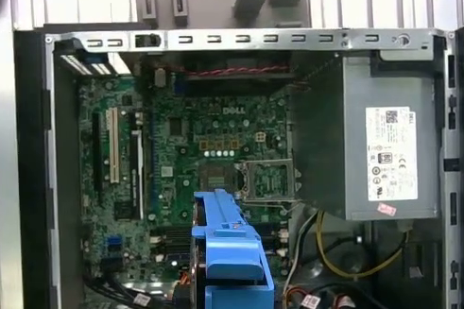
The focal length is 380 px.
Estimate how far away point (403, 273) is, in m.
0.375
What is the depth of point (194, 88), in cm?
34.2
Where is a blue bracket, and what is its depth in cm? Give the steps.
Location: (238, 304)
Edges: (207, 284), (271, 278)
Size in pixels = √((271 − 207)² + (284 − 278)²) = 64 px
Physical size ≈ 2.0 cm
Distance = focal length × physical size / size in pixels = 380 × 2.0 / 64 = 11.9 cm
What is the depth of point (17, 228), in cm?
45.4
